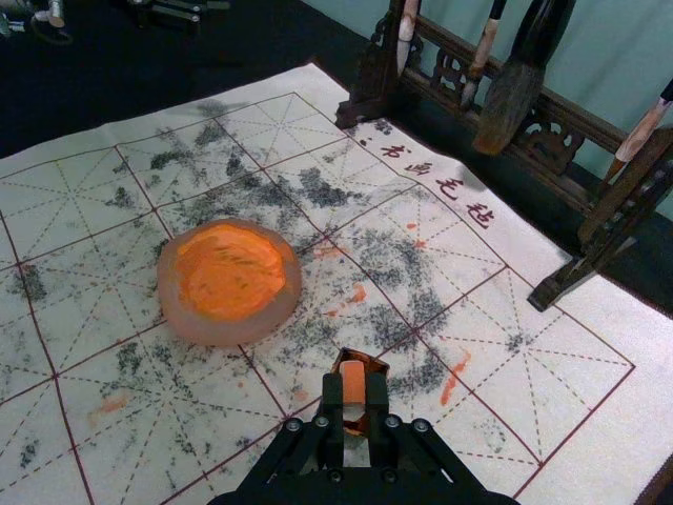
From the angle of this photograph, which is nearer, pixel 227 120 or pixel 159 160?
pixel 159 160

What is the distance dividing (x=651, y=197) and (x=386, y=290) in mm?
166

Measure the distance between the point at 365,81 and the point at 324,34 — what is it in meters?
0.21

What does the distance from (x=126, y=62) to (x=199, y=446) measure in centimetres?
44.8

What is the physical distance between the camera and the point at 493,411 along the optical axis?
238 millimetres

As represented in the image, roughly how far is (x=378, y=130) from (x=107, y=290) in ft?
0.93

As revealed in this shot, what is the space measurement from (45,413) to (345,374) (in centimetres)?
18.3

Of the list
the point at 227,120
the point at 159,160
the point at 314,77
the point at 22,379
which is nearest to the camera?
the point at 22,379

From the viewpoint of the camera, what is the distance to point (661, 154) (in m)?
0.23

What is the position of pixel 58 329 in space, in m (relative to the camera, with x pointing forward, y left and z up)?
(0.258, 0.173, -0.049)

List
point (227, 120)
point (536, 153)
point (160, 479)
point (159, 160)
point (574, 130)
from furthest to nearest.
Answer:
1. point (227, 120)
2. point (159, 160)
3. point (536, 153)
4. point (574, 130)
5. point (160, 479)

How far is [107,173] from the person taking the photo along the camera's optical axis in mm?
353

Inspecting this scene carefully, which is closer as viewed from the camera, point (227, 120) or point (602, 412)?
point (602, 412)

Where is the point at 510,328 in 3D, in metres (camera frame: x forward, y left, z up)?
(0.274, -0.117, -0.051)

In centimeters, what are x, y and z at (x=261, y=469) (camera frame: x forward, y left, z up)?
(11.4, 2.0, -6.0)

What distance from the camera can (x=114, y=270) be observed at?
289 mm

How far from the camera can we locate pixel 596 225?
0.818 feet

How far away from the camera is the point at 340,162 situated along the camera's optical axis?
381 millimetres

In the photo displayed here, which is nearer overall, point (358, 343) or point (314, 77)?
point (358, 343)

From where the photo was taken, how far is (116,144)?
14.96 inches

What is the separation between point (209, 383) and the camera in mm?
242

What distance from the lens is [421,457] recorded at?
0.12 meters

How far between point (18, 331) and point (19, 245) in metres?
0.08
